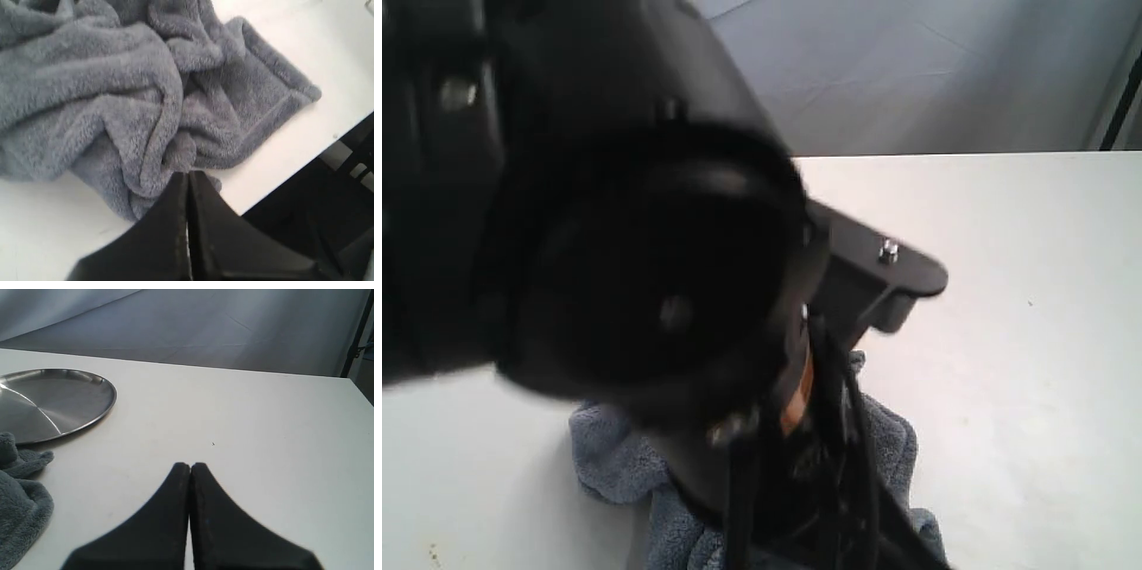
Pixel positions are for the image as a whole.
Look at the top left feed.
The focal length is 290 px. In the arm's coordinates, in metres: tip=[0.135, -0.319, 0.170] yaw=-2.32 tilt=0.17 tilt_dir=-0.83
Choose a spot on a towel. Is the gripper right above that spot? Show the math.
Towel: pixel (135, 99)
Spot straight below the gripper: (185, 129)
Offset right in the picture ≈ -0.038 m
Offset up in the picture ≈ 0.034 m
Picture right, in the arm's axes = (cos(yaw), sin(yaw)) = (cos(-2.32), sin(-2.32)) = (-0.681, -0.732)
Picture up, in the arm's axes = (-sin(yaw), cos(yaw)) = (0.732, -0.681)
Move = offset right × picture right + offset up × picture up = -0.038 × (-0.681, -0.732) + 0.034 × (0.732, -0.681) = (0.051, 0.005) m
Goal = tip + move = (0.135, -0.319) + (0.051, 0.005) = (0.186, -0.314) m
Distance to move = √(0.051² + 0.005²) = 0.051 m
Lined up (within 0.02 m)? 0.051 ≥ 0.02, so no
